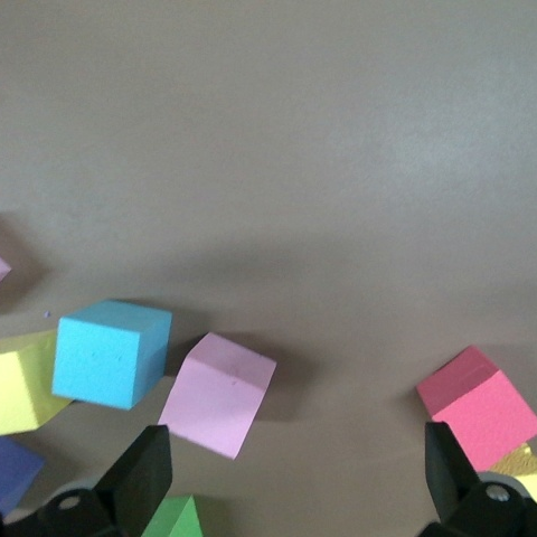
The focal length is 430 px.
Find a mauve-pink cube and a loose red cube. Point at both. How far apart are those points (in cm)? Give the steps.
Mauve-pink cube: at (218, 395), depth ≈ 31.1 cm
Loose red cube: at (479, 405), depth ≈ 31.0 cm
Offset across the image ≈ 18.8 cm
Depth offset = 31.1 - 31.0 = 0.1 cm
Distance = √(offset across the image² + depth offset²) = √(18.8² + 0.1²) = 18.8 cm
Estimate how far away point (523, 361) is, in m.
0.366
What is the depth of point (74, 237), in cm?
35.5
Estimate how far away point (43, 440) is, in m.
0.384
